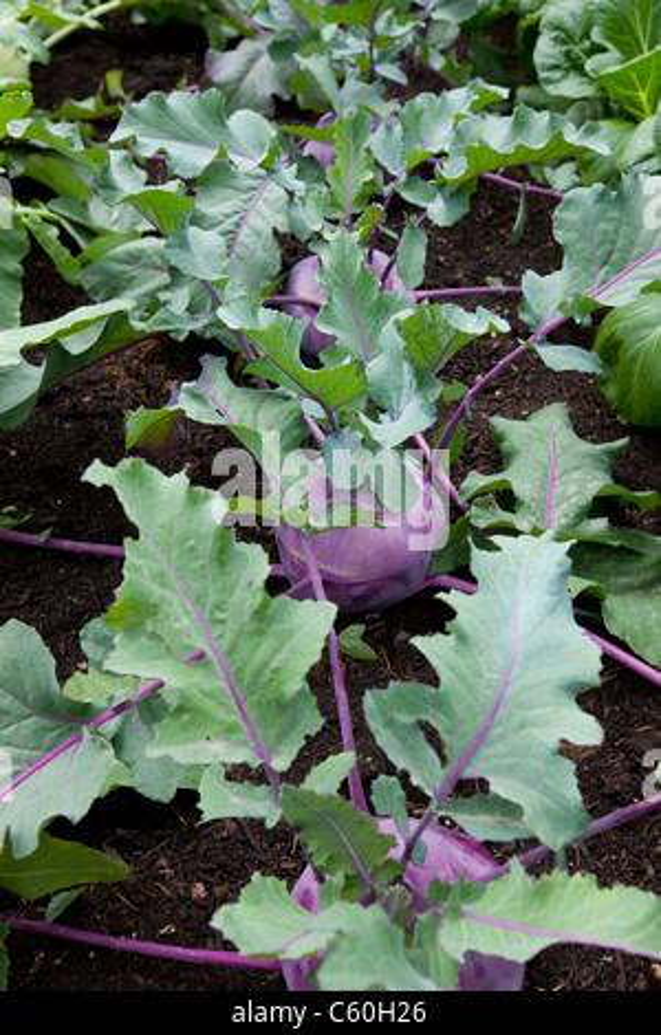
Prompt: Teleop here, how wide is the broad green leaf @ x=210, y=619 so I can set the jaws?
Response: About 0.092 meters.

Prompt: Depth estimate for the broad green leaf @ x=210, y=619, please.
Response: Somewhere near 0.709 meters.

